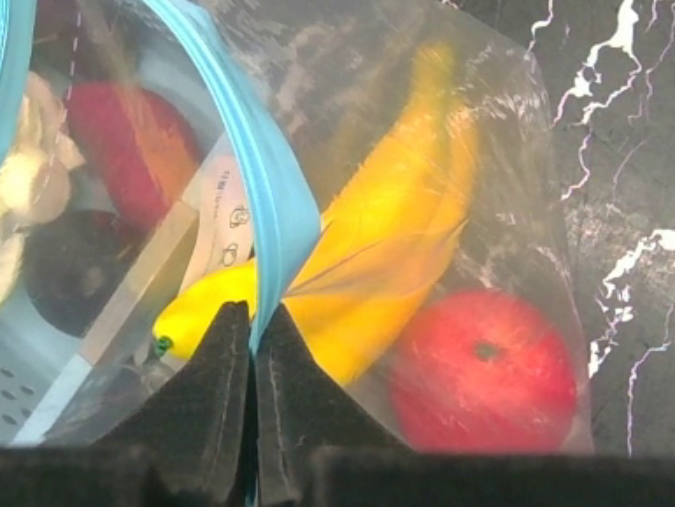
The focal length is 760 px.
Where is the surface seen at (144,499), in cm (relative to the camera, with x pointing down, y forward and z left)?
(1.2, 3.8, 1.0)

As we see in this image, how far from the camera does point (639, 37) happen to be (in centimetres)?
36.5

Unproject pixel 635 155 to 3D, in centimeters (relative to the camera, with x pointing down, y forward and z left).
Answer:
(-4.6, 36.2, -13.6)

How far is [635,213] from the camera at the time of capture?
36.1 cm

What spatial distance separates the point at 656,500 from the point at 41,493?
2.7 centimetres

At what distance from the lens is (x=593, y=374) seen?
1.180 ft

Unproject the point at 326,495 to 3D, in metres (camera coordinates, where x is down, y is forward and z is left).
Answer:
(0.011, 0.035, 0.001)

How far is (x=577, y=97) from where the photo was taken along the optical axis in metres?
0.37

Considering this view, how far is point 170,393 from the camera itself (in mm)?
96

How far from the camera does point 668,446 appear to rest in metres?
0.35

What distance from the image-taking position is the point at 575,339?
14.23 inches

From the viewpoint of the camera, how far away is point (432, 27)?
1.243 feet

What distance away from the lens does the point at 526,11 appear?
375 mm
